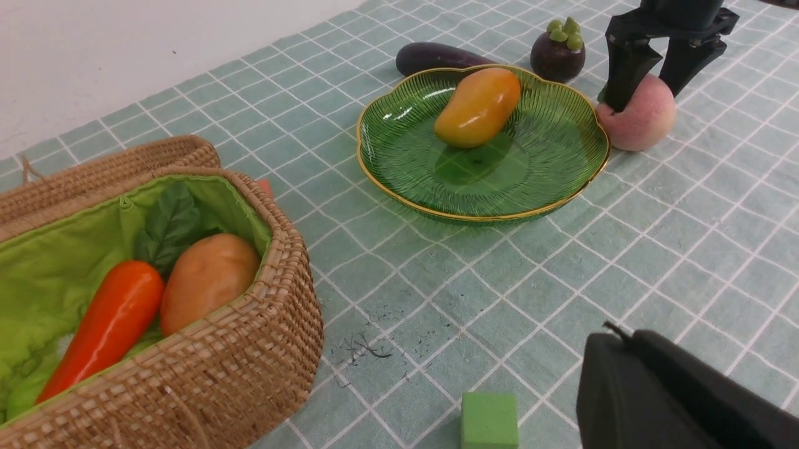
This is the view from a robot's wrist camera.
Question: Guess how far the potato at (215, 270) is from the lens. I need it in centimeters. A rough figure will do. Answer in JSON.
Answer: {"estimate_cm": 36}

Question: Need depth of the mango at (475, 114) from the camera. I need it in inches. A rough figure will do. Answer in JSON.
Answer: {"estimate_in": 21}

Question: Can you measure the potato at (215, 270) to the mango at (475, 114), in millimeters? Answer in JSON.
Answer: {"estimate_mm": 290}

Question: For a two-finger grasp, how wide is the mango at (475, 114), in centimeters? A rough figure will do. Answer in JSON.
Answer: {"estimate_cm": 6}

